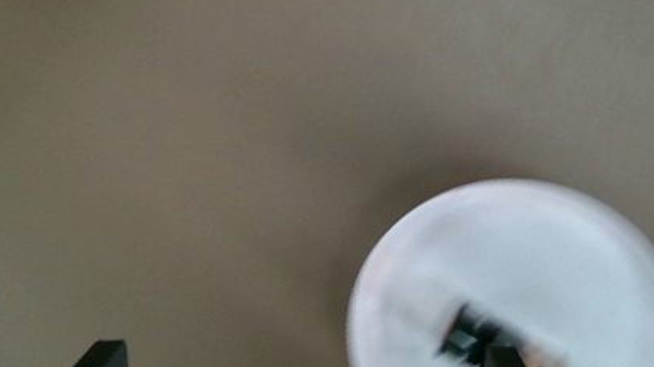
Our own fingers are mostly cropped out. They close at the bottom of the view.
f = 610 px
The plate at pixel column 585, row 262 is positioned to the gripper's right.
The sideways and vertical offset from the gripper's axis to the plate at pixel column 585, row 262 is 14 cm to the right and 3 cm down.
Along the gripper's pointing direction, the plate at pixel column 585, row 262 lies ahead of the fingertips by 17 cm.
